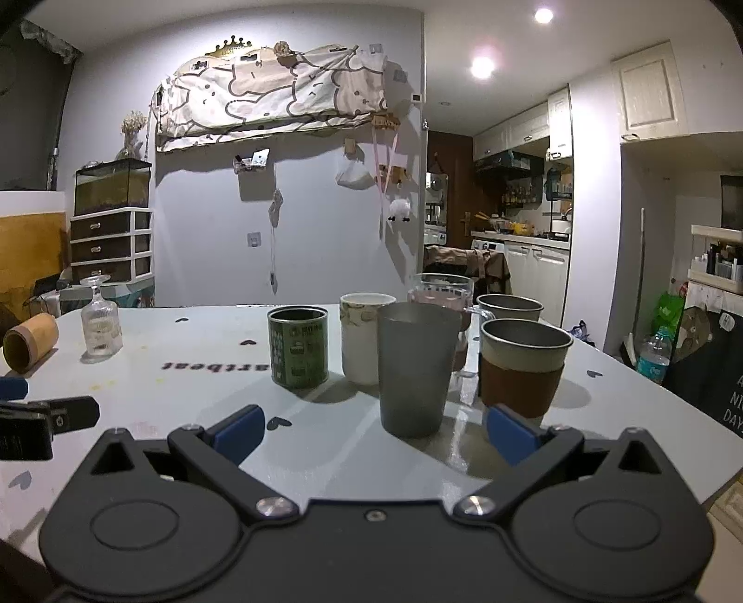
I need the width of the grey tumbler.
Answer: 6.3 cm, roughly.
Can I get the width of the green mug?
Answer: Best guess: 6.6 cm.
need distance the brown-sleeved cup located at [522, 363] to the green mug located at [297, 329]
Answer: About 23.3 cm apart.
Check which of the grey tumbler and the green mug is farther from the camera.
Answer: Farther: the green mug
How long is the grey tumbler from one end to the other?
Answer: Probably 12.4 cm.
